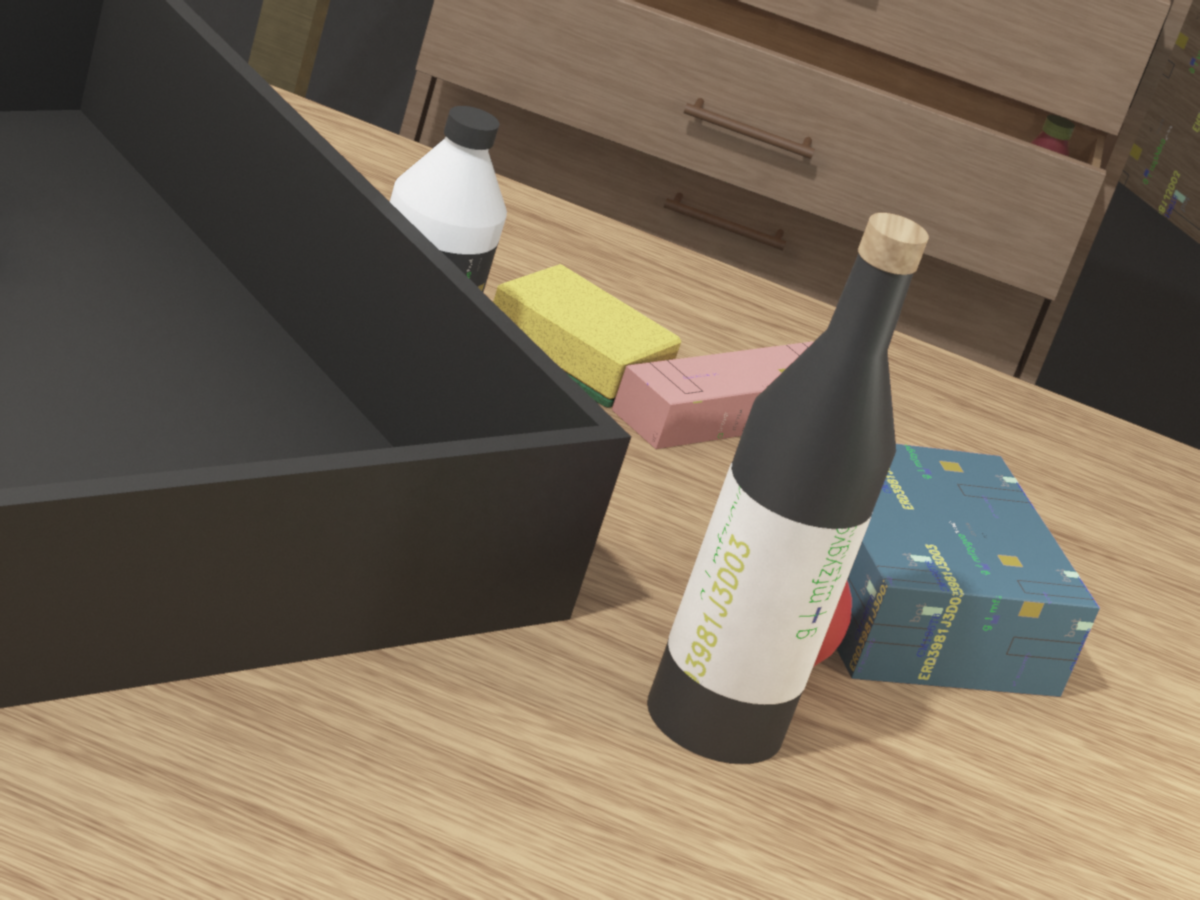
Question: The sponge @ 584,329 closer than point 87,572? Yes or no?
Answer: no

Question: Straight-line distance, the sponge @ 584,329 to the box @ 962,582, in m? Number only.
Answer: 0.33

Question: What depth does the camera see point 320,638 at, in m? Number only.
Answer: 1.49

Question: Estimate the distance from the camera to point 256,163. Use m. Number only.
Answer: 1.79

Question: Range to the box @ 962,582, in m? Number only.
Answer: 1.63

Question: In three-dimensional space, how far apart are the bottle @ 789,521 and point 320,638, in m? Number only.
Answer: 0.25

Question: Quick check: how far is point 941,373 from point 87,572, in m? Number only.
Answer: 0.79

Question: If you measured from the camera, would the bottle @ 789,521 or point 1009,540 be closer?
Answer: bottle @ 789,521

